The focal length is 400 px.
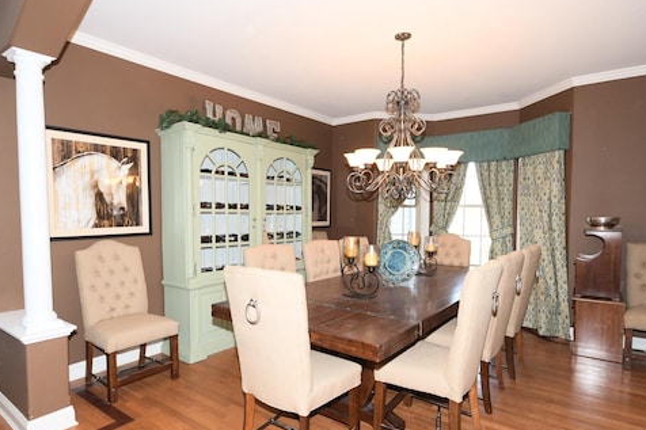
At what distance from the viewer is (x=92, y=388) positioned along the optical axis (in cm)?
292

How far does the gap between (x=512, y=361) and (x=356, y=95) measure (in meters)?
3.12

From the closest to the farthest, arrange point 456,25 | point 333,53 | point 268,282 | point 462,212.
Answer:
1. point 268,282
2. point 456,25
3. point 333,53
4. point 462,212

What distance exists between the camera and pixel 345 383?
2.11 meters

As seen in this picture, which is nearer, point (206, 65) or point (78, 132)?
point (78, 132)

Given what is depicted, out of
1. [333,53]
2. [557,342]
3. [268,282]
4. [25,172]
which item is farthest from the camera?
[557,342]

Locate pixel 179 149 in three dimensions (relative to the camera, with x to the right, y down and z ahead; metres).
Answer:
(-1.22, -0.55, 3.38)

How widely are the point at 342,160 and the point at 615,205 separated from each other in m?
3.20

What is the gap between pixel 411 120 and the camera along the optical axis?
3.01 m

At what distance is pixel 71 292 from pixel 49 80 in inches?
62.7

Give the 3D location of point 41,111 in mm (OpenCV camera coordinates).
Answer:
(-1644, -599, 2324)

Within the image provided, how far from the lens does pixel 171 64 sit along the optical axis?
11.9 ft

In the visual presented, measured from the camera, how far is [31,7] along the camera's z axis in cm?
206

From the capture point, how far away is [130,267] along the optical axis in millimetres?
3181

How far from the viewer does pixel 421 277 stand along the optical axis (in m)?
3.30

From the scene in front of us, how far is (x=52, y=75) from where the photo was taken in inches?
116

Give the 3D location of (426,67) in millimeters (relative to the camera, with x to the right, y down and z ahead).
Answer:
(952, -1356, 3735)

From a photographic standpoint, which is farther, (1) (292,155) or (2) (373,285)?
(1) (292,155)

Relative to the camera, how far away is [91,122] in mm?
3165

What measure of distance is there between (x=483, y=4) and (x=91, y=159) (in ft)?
10.0

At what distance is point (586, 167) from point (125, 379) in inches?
180

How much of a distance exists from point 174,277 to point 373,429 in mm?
2131
